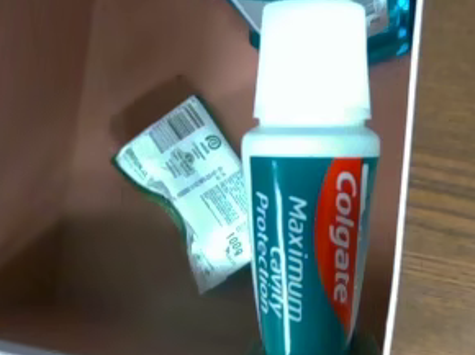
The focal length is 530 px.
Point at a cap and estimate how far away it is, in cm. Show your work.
Location: (312, 84)
Edges: (259, 62), (366, 62)
Apparent span = 366 - 259 = 107 px
True span ≈ 1.5 cm
Distance = focal length · true span / apparent span = 530 · 1.5 / 107 = 7.4 cm
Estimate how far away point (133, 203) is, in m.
0.298
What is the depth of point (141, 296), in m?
0.291
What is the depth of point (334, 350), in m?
0.075
